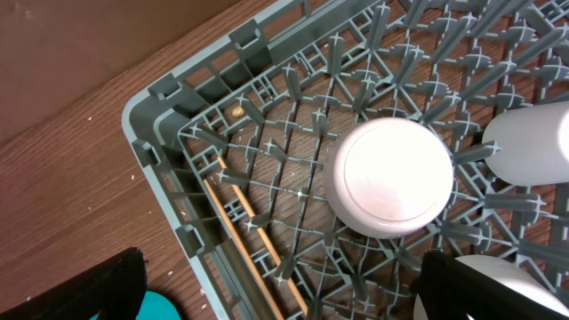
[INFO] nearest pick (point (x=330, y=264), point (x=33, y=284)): point (x=330, y=264)
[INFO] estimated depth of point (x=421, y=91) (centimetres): 32.6
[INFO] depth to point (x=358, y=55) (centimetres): 34.0
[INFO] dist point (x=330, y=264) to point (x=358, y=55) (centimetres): 24.2
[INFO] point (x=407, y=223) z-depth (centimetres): 23.7
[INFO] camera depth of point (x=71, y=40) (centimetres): 32.8
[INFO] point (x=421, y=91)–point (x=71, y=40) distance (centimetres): 40.5
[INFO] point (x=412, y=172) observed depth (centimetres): 23.8
